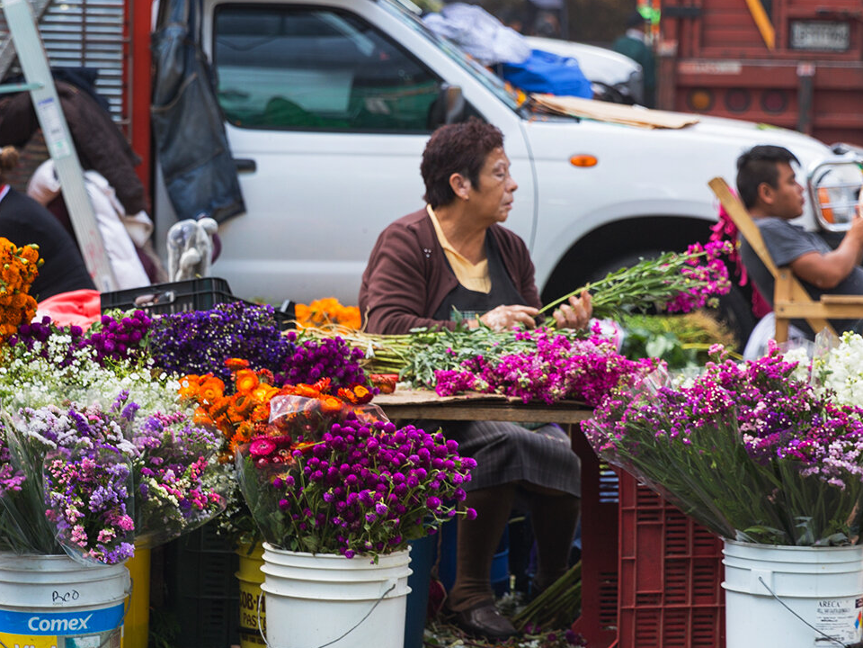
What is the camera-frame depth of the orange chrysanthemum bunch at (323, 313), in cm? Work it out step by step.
Edge pixels: (293, 312), (361, 317)
Real size parallel to the image plane ≈ 25.9 cm
Apparent size = √((361 − 293)² + (317 − 312)²) = 68 px
Focal length ≈ 1880 px
Depth = focal length × real size ÷ apparent size = 1880 × 25.9 ÷ 68 = 716.1 cm
